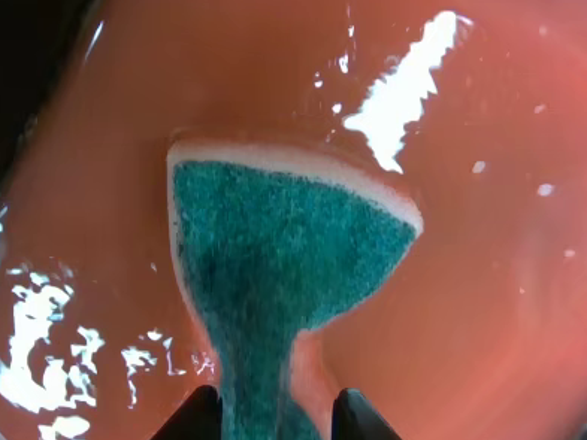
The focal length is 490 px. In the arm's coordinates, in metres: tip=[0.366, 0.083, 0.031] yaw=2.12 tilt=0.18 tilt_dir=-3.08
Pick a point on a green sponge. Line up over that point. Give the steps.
Green sponge: pixel (292, 245)
Spot straight below the gripper: (265, 349)
Gap right in the image ≈ 0.007 m
Gap up in the image ≈ 0.026 m
Image right, in the arm's axes = (cos(yaw), sin(yaw)) = (cos(2.12), sin(2.12)) = (-0.522, 0.853)
Image up, in the arm's axes = (-sin(yaw), cos(yaw)) = (-0.853, -0.522)
Move = gap right × image right + gap up × image up = 0.007 × (-0.522, 0.853) + 0.026 × (-0.853, -0.522) = (-0.026, -0.008) m
New position = tip + move = (0.366, 0.083) + (-0.026, -0.008) = (0.340, 0.075) m
Length of the move = √((-0.026)² + (-0.008)²) = 0.027 m
Already lined up (within 0.02 m)? 0.027 ≥ 0.02, so no
